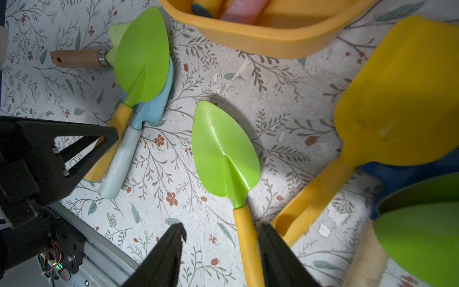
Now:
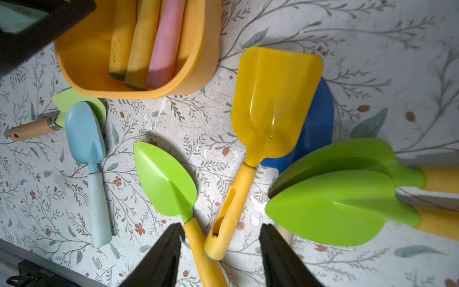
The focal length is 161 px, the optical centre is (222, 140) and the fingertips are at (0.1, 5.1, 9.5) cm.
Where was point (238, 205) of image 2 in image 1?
[319, 207]
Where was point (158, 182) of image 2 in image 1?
[211, 153]
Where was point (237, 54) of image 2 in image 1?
[366, 27]
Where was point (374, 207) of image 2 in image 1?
out of view
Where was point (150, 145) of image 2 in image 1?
[219, 109]
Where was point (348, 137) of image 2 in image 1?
out of view
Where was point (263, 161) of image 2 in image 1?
[366, 164]
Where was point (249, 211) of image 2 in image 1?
[320, 217]
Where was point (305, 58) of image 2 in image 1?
out of view
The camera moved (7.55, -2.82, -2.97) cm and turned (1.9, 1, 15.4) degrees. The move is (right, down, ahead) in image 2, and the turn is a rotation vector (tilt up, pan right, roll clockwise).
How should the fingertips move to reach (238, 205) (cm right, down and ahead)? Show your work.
In image 1: (319, 207)
Lens distortion: small
Without the rotation = (319, 207) rotated by (-1.9, -1, -15.4) degrees = (331, 184)
Disparity in x = 331 - 238 = 93 px
Pixels from centre = 331 - 222 = 109 px
Depth = (focal length * move right - pixels from centre * move ahead) / disparity = (161 * 7.55 - 109 * (-2.97)) / 93 = (1215.55 - (-323.73)) / 93 = 1539.28 / 93 = 16.6 cm
Right of the camera: about 1.7 cm
Down from the camera: about 6.2 cm
From the fingertips = (right, down, depth) - fingertips = (1.7, 6.2, 16.6) - (0.1, 5.1, 9.5) = (1.6, 1.1, 7.1) cm
Is that point where the fingertips would close? no
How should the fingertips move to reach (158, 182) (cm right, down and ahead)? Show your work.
In image 1: (211, 153)
Lens distortion: small
Without the rotation = (211, 153) rotated by (-1.9, -1, -15.4) degrees = (213, 161)
Disparity in x = 213 - 158 = 55 px
Pixels from centre = 213 - 222 = -9 px
Depth = (focal length * move right - pixels from centre * move ahead) / disparity = (161 * 7.55 - (-9) * (-2.97)) / 55 = (1215.55 - 26.73) / 55 = 1188.82 / 55 = 21.6 cm
Right of the camera: about -8.6 cm
Down from the camera: about 5.2 cm
From the fingertips = (right, down, depth) - fingertips = (-8.6, 5.2, 21.6) - (0.1, 5.1, 9.5) = (-8.7, 0.1, 12.1) cm
Is that point where the fingertips would close? no
